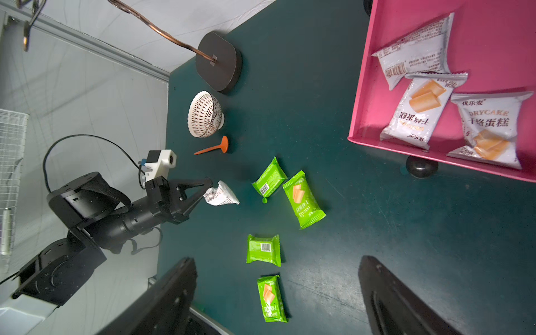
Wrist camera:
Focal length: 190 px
Input: From the wrist camera, does the white packet at 220,196 show up left or right of the gripper? Use a full sentence.
Output: The side of the gripper that the white packet at 220,196 is on is the left.
Input: Give me the range from the camera to the white packet at 220,196. Use a full sentence.
Output: The camera sees the white packet at 220,196 at a depth of 0.379 m.
Input: Is the open pink drawer at 493,32 to your left, gripper-wise?
Output: no
